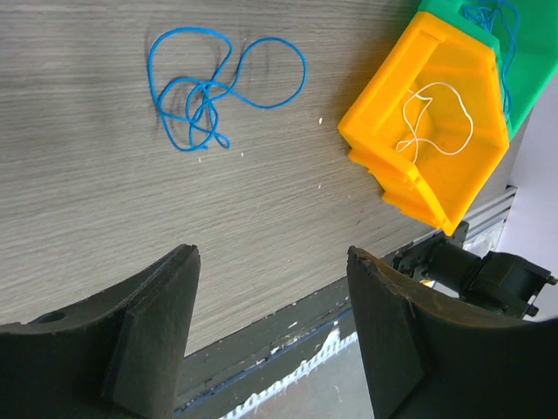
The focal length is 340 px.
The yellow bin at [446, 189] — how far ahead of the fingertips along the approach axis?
17.4 cm.
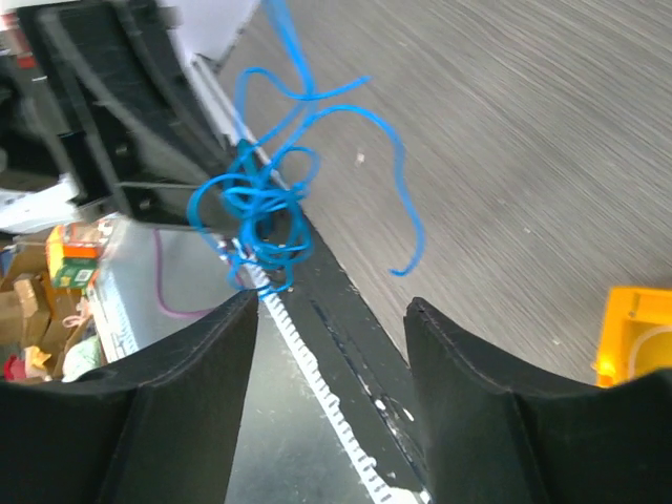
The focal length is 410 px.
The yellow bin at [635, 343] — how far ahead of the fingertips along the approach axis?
4.9 cm.
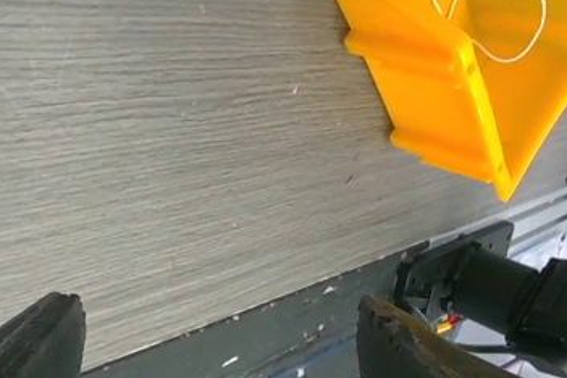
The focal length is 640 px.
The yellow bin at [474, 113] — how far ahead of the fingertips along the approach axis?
17.1 cm.
